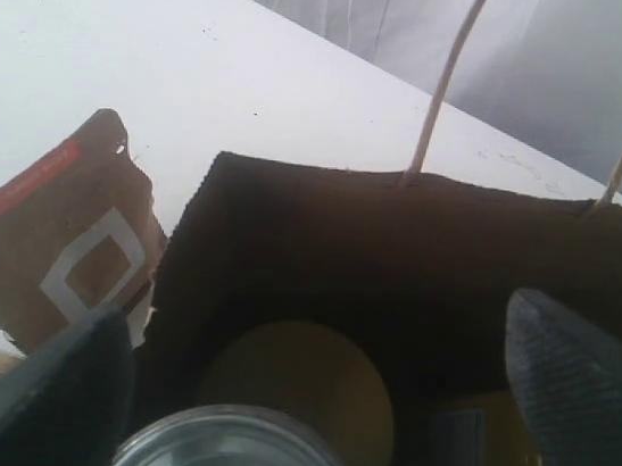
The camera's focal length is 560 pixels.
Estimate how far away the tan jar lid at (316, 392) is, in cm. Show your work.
Physical size ≈ 8.4 cm
Opposite edges: (227, 349), (393, 430)
Apparent size = √((393 − 227)² + (430 − 349)²) = 185 px
Distance from the camera = focal length × physical size ÷ apparent size = 560 × 8.4 ÷ 185 = 25.4 cm
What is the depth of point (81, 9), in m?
0.644
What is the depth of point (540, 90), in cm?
60.9
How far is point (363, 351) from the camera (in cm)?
27.2
